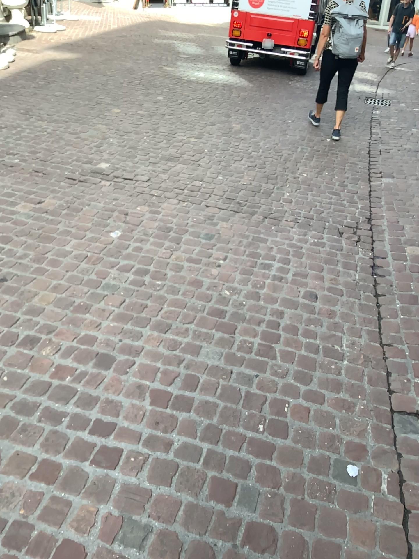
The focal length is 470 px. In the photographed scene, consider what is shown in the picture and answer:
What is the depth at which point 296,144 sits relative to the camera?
193 inches

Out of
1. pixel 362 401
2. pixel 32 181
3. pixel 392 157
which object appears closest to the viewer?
pixel 362 401

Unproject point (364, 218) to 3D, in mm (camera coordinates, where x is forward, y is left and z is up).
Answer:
(3498, -1166, 412)

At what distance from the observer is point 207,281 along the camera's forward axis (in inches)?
103

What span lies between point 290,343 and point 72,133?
3.46 metres

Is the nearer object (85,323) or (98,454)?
(98,454)

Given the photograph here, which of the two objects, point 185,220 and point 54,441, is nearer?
point 54,441

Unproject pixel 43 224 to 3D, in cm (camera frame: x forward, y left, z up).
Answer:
(302, 106, 31)

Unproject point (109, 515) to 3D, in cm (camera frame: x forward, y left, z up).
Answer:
(148, 31, -76)

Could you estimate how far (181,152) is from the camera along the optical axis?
4.40 meters

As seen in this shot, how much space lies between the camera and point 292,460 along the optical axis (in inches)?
66.5

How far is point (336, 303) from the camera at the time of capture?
2547 millimetres

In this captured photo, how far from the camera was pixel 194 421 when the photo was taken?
5.93 feet

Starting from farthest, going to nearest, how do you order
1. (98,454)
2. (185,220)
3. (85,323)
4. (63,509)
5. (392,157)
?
(392,157) > (185,220) > (85,323) > (98,454) > (63,509)

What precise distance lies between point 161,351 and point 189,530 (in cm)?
81

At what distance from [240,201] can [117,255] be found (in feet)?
3.95

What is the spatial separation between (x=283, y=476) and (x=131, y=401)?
65cm

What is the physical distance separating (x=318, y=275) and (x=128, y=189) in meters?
1.63

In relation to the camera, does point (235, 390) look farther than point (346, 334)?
No

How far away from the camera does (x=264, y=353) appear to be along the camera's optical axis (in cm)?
216

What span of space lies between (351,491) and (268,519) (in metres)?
0.32

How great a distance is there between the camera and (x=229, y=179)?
393cm

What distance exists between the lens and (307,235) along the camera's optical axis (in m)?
3.19
